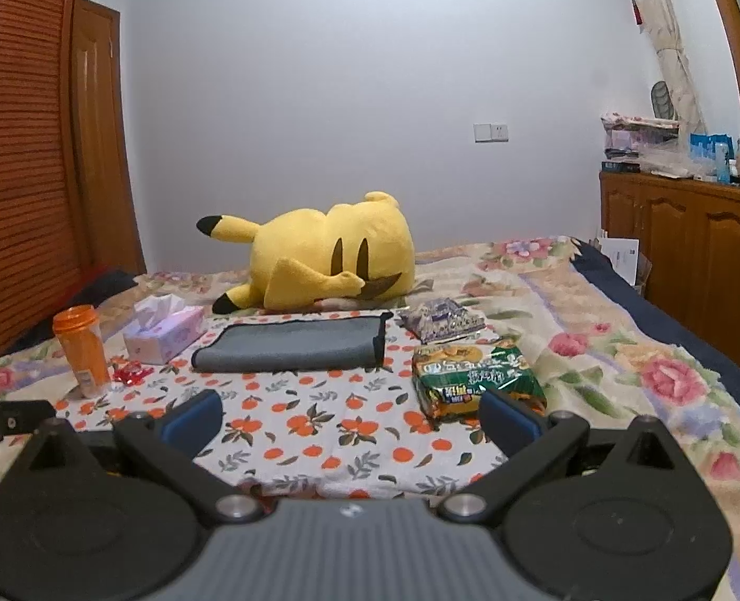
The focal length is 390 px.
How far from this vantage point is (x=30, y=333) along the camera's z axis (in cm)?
68.6

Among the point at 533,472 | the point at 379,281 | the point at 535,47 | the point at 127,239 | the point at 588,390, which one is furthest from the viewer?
the point at 127,239

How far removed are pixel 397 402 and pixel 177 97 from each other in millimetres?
2115

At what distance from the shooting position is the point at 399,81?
168.9 cm

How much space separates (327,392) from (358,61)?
1752 mm

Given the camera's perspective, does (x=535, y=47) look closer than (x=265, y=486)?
No

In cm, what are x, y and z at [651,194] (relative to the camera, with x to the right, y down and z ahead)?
(118.4, -43.9, 127.3)

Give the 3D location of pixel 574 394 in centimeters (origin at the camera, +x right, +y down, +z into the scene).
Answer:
(26.2, 11.9, 44.0)

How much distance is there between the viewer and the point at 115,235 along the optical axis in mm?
1778

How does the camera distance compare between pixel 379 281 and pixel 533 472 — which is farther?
pixel 379 281

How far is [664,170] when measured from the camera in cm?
115.7

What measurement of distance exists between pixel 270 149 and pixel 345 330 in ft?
4.94

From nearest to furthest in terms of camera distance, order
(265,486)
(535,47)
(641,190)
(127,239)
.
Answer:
(265,486) → (641,190) → (535,47) → (127,239)

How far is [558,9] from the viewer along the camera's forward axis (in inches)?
57.21

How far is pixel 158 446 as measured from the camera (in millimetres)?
70

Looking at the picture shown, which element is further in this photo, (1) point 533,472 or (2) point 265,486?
(2) point 265,486

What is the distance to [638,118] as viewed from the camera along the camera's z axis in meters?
1.35

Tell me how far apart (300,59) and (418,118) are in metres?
0.68

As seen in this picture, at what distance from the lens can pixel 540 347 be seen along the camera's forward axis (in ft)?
1.90

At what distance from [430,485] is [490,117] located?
1.83 m

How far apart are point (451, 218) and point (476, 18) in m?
1.09

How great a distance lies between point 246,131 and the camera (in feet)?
5.94

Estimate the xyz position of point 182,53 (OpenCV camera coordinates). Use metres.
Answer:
(-1.038, -1.395, 1.673)
